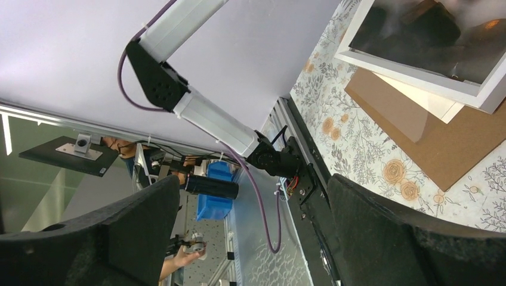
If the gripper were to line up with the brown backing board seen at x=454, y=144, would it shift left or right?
right
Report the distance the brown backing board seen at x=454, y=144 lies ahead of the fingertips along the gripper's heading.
13.3 centimeters
